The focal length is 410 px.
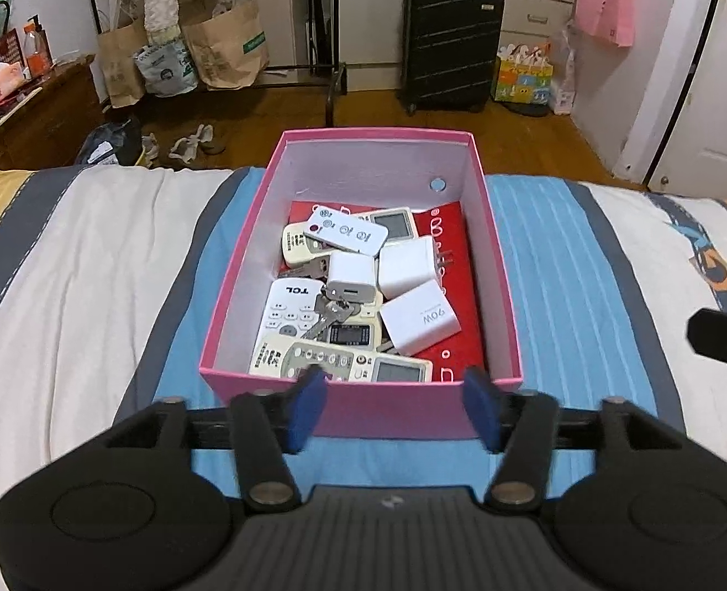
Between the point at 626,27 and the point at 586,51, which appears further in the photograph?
the point at 586,51

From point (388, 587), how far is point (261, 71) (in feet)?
5.27

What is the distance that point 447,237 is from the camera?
1.366 ft

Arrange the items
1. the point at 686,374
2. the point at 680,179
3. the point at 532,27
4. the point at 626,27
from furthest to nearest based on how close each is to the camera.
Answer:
1. the point at 532,27
2. the point at 680,179
3. the point at 626,27
4. the point at 686,374

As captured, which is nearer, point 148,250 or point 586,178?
point 148,250

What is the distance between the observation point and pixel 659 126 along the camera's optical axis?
3.473 feet

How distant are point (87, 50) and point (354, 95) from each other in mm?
1161

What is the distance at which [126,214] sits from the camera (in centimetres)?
49.4

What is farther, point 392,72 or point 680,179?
point 392,72

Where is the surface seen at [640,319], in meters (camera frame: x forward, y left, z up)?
(0.366, -0.292, -0.029)

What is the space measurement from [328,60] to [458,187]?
1489 mm

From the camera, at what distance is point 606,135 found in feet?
4.20

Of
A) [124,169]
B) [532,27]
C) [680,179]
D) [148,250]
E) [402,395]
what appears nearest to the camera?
[402,395]

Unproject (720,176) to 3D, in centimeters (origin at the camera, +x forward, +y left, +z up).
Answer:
(109.9, -137.9, 44.4)

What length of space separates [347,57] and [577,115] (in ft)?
3.32

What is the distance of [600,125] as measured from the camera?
131.5 centimetres

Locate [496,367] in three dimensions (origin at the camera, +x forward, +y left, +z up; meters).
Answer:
(0.289, -0.097, -0.054)

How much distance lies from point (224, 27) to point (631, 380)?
1470 millimetres

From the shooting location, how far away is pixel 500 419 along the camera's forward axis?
8.8 cm

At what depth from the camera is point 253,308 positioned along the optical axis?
1.140ft

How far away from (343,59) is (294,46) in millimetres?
231

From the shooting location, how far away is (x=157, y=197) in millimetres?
518

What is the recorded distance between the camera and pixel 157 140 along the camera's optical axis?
1384mm
